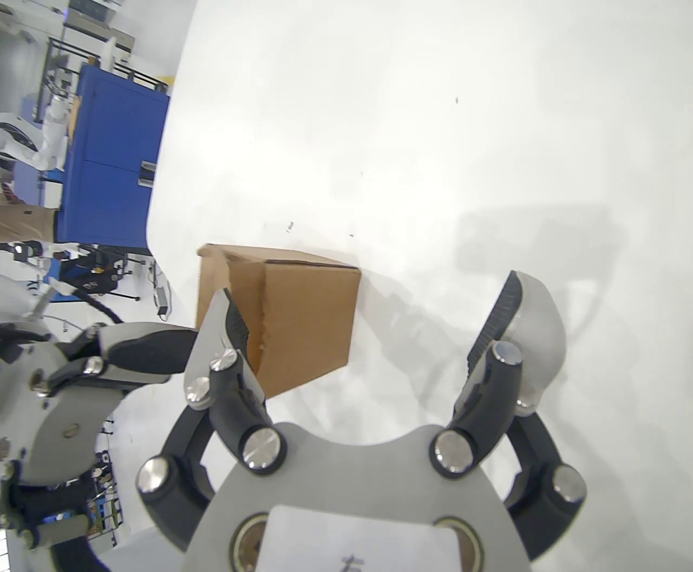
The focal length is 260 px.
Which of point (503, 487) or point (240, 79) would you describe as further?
point (240, 79)

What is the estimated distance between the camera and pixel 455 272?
0.153 metres

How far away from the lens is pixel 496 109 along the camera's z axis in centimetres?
14.3

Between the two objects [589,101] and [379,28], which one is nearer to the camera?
[589,101]

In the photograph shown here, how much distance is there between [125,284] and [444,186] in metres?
5.293

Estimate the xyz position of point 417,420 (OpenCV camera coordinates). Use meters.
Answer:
(0.037, 0.095, 0.164)

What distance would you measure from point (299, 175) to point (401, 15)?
5.54 inches

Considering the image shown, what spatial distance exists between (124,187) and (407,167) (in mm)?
1215

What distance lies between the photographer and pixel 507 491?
13.3 centimetres

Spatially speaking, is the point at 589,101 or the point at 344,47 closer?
the point at 589,101

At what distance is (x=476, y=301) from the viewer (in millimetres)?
146

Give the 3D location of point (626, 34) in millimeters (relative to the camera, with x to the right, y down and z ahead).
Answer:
(123, -111, 108)

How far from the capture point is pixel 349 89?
0.207 m

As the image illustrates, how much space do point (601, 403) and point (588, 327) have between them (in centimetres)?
3.5

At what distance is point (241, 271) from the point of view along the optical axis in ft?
0.404

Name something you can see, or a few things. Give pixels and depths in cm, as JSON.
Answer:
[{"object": "small brown cardboard carton", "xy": [302, 318], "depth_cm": 16.0}]

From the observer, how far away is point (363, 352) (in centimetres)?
18.9

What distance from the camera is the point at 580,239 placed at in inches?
4.72
